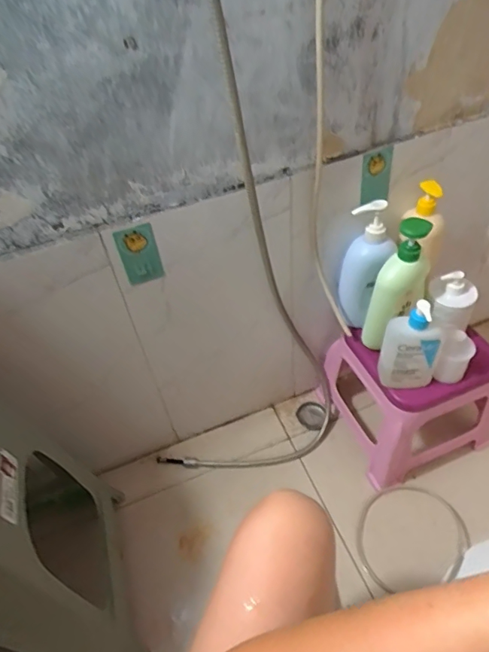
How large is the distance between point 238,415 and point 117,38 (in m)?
0.840

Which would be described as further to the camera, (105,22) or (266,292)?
(266,292)

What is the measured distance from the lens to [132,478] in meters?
1.061

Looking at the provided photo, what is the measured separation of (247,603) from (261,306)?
0.563 meters

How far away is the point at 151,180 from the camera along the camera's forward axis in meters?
0.666

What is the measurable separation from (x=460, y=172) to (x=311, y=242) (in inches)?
12.50

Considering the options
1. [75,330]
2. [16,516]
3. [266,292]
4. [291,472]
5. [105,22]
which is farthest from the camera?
[291,472]

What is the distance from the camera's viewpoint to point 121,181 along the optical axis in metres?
0.640

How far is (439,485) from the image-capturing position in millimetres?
1023

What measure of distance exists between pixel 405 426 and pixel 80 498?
70.6 cm

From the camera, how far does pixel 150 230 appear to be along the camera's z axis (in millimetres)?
708

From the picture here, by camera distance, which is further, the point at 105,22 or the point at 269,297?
the point at 269,297

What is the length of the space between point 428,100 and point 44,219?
2.043 feet

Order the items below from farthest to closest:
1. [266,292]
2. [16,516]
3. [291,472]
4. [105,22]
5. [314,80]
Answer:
[291,472], [266,292], [314,80], [16,516], [105,22]

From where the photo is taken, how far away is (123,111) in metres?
0.592

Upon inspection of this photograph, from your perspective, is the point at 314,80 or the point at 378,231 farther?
the point at 378,231

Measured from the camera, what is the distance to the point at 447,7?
0.663m

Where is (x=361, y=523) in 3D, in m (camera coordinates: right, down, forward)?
(0.242, 0.408, 0.969)

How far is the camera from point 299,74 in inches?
25.39

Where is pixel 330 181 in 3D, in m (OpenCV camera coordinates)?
(0.142, -0.238, 0.771)

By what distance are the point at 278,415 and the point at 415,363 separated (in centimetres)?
43.7

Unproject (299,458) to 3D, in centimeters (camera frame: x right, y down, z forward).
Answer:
(12.6, 30.6, 108.2)

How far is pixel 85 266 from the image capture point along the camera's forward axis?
70.8 centimetres
